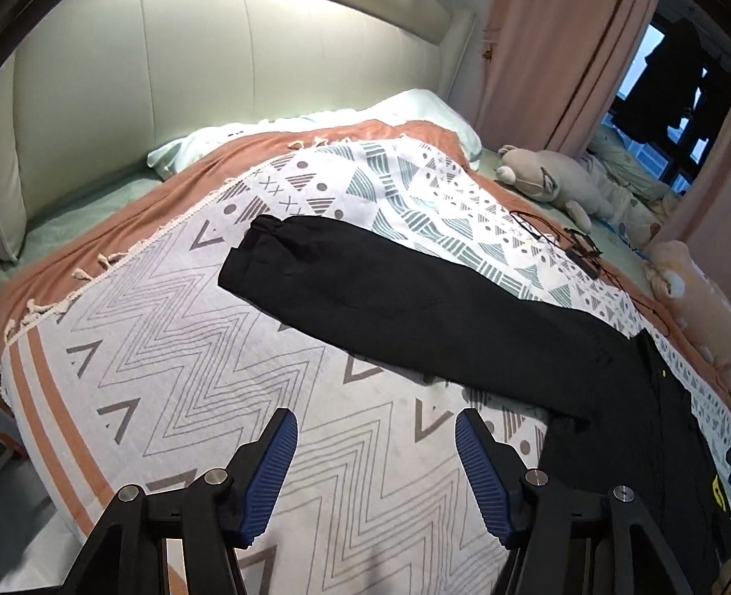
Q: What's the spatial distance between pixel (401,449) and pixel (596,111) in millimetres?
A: ~1546 mm
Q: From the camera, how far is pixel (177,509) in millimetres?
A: ~57 mm
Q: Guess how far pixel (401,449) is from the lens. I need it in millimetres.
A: ~234 mm
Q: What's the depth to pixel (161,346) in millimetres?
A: ~240 mm
